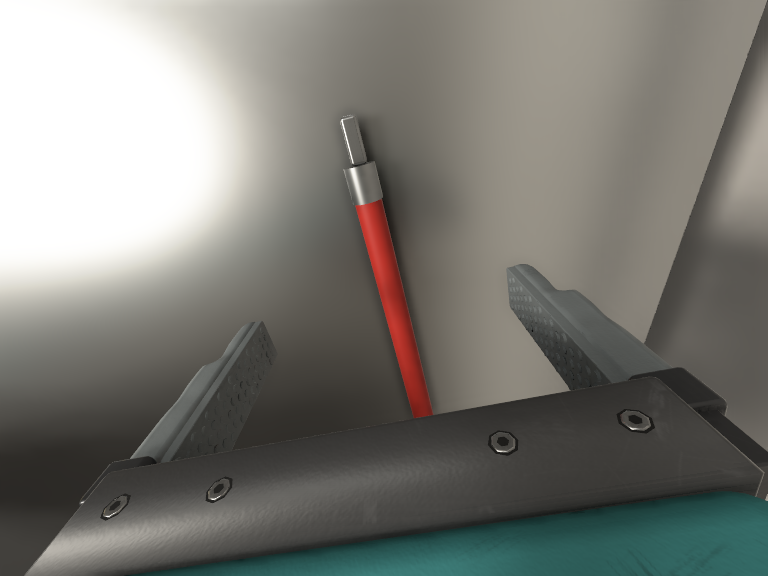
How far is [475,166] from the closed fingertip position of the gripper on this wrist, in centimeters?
10.6

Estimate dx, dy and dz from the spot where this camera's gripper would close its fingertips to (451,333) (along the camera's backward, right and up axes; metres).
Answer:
(-0.090, 0.049, -0.022)

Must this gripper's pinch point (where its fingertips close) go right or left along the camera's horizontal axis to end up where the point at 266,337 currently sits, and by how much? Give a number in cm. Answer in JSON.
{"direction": "left", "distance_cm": 5.4}

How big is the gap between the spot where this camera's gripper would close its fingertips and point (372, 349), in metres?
0.10

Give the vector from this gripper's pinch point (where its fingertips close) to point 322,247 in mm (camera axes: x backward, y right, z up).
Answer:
(-63, -40, 38)

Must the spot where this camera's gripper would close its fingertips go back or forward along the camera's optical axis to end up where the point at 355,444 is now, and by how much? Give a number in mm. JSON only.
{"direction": "back", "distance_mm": 91}

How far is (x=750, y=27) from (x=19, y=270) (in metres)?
0.45

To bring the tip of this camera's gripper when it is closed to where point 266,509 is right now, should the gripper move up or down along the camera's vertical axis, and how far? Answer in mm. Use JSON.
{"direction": "down", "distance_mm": 24}

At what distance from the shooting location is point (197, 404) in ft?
0.35

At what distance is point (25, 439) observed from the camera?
0.29 meters

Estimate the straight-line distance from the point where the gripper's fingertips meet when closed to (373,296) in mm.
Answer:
78

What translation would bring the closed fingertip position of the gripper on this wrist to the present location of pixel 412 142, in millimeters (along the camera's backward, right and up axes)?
(-36, 16, 94)

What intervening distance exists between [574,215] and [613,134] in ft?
0.15

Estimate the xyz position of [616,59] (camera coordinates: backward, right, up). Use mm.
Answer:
(-172, 120, 118)

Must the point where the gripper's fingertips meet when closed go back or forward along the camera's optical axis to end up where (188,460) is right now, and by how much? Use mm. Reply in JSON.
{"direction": "back", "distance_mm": 85}

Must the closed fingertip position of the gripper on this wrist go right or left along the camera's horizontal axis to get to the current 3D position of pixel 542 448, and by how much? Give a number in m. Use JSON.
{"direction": "right", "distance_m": 0.024}

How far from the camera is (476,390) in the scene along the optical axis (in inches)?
10.41

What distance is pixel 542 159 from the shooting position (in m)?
0.19

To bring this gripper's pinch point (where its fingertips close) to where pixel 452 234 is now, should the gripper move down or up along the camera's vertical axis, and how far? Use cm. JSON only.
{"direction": "up", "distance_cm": 4.6}

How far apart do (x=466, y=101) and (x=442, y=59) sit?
0.02 meters
